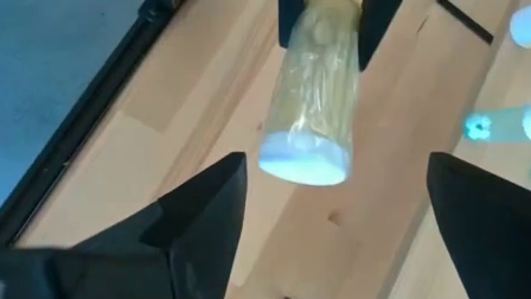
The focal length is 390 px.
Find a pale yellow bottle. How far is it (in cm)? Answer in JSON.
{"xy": [305, 148], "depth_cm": 10.2}
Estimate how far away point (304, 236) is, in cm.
39.0
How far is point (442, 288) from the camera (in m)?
0.266
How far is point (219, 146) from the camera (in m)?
0.375
